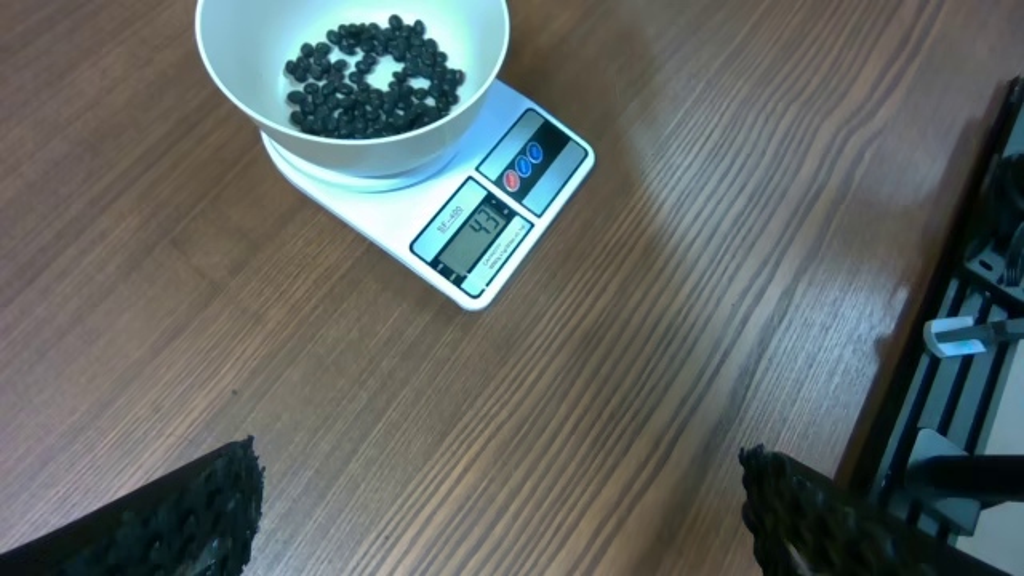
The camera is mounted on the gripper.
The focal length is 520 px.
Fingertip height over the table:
9.1 inches
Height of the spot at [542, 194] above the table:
0.7 inches
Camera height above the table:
13.1 inches
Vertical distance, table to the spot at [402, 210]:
0.9 inches
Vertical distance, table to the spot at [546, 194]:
0.7 inches
